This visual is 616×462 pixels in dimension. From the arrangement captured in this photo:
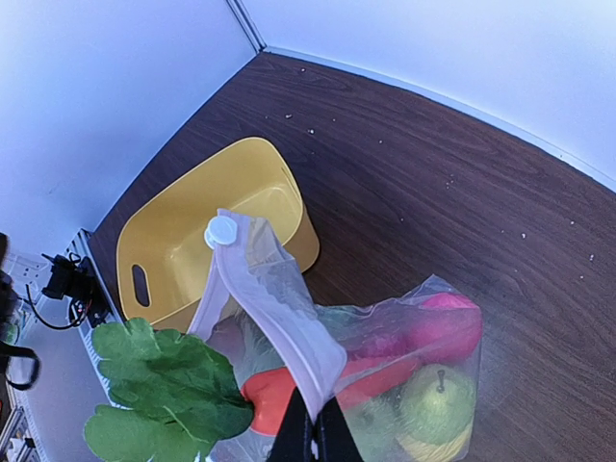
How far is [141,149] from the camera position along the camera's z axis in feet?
2.545

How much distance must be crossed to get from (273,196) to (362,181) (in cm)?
15.2

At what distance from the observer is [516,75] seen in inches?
15.47

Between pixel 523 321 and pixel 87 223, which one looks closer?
pixel 523 321

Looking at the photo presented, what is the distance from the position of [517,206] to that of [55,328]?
999 millimetres

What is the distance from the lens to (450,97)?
1.755ft

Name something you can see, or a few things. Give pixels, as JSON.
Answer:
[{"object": "carrot", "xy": [279, 396]}, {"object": "pear", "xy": [434, 399]}, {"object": "zipper", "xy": [279, 318]}]

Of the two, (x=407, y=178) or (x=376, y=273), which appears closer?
(x=376, y=273)

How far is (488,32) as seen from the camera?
36.9cm

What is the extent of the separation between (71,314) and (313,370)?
811 millimetres

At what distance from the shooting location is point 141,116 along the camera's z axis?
2.382 feet

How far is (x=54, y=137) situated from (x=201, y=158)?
38.1 centimetres

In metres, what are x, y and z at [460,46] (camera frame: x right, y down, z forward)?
(0.236, -0.291, 0.428)

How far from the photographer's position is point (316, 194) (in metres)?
0.534

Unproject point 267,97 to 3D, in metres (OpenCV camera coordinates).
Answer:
(-0.103, -0.297, 0.695)

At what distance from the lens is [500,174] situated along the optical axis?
44.1 centimetres

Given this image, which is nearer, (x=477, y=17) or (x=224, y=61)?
(x=477, y=17)

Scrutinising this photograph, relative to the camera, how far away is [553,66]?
0.329 meters
